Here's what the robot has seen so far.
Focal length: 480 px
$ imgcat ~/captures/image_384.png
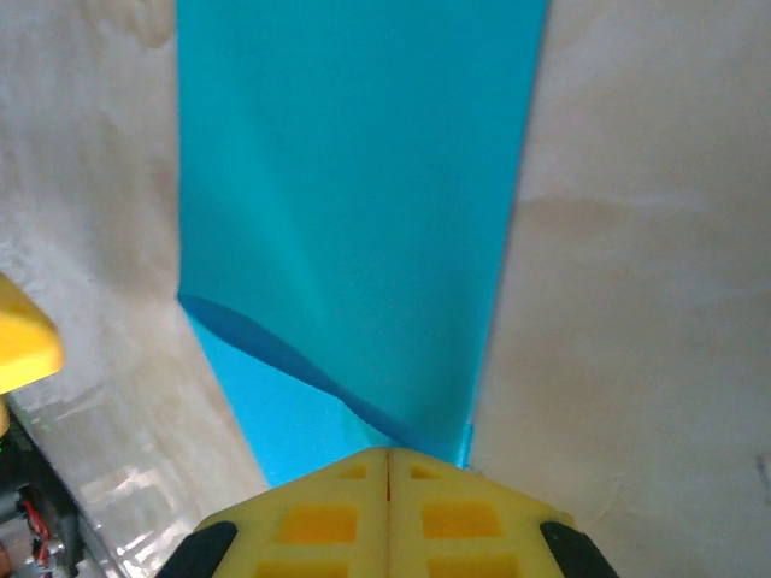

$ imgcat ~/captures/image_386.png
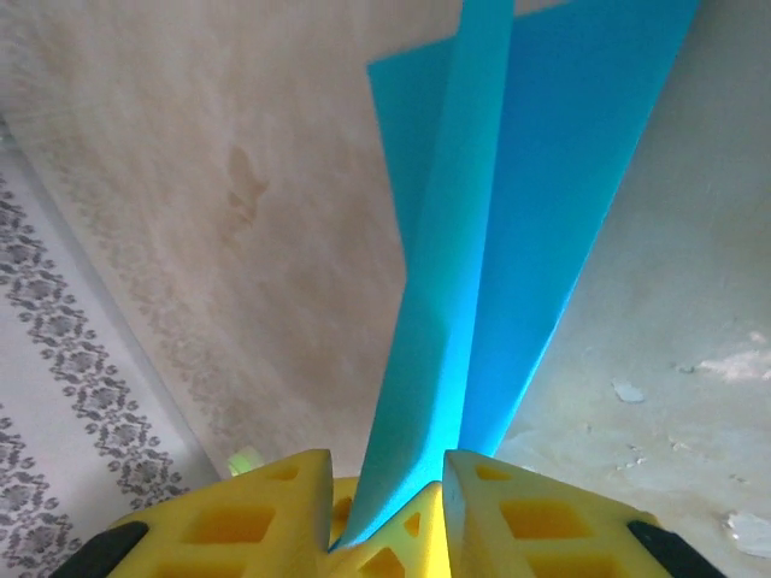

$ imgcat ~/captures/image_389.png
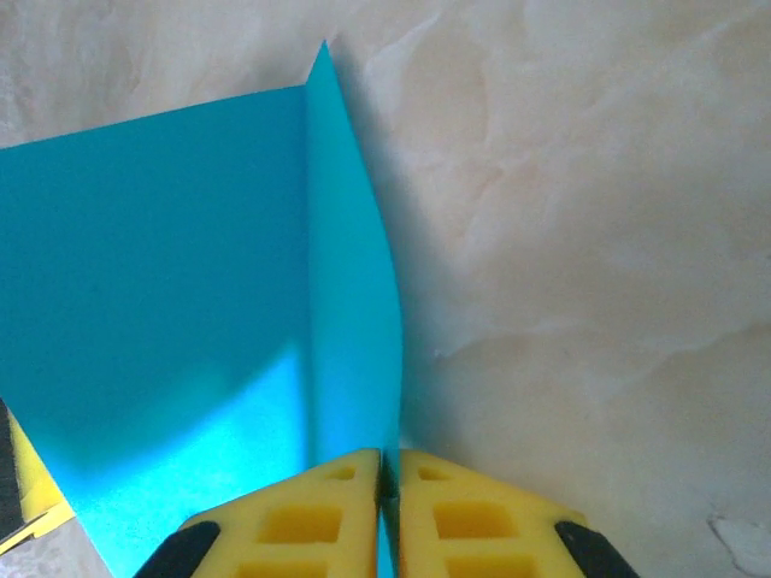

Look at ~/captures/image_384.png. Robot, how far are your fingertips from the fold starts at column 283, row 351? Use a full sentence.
Distance from the claw tips to the fold starts at column 283, row 351 is estimated at 0.043 metres.
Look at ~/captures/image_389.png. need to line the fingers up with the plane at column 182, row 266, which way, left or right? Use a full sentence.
Measured against the claw, the plane at column 182, row 266 lies left.
